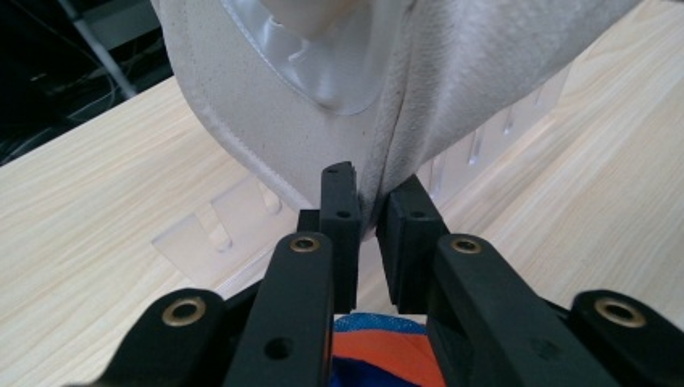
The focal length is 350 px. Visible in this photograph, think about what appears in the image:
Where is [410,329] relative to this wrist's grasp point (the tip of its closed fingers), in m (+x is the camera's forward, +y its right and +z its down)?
(0.071, 0.030, 0.074)

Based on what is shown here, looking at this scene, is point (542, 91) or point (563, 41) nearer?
point (563, 41)

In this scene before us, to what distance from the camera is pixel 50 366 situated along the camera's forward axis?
0.705ft

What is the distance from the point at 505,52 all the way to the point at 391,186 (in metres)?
0.043

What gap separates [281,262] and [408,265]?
0.103 ft

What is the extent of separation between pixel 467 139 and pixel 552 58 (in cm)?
13.3

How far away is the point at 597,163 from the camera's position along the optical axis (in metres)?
0.252

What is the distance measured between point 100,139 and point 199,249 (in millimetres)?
239

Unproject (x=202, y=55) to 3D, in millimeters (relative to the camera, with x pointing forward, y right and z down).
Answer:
(169, -68, -67)

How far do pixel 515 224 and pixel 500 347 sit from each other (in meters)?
0.204

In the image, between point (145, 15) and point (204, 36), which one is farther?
point (145, 15)

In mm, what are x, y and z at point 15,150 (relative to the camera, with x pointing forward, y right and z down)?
(1288, -1211, -160)

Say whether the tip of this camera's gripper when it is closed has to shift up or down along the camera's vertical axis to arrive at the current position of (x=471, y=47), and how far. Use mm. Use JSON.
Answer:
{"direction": "up", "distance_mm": 28}

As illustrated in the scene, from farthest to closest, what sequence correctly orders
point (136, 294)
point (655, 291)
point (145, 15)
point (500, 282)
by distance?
1. point (145, 15)
2. point (136, 294)
3. point (655, 291)
4. point (500, 282)

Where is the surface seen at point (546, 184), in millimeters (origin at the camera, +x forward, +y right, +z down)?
(247, 144, -7)

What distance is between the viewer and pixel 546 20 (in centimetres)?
7.4

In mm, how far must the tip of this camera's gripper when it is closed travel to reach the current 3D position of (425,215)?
30

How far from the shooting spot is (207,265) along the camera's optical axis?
0.700 ft

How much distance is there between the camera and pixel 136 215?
0.283 m

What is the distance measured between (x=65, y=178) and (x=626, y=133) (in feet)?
1.576

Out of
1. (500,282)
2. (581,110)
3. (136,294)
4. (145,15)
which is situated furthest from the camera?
(145,15)

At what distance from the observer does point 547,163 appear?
25.8cm

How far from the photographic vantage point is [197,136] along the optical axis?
1.101 ft

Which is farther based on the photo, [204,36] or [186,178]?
[186,178]

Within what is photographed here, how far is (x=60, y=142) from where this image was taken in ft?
1.183

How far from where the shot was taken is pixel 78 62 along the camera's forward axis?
57.31 inches

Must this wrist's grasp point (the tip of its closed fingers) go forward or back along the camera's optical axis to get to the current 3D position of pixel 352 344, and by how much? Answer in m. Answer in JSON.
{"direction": "forward", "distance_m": 0.049}
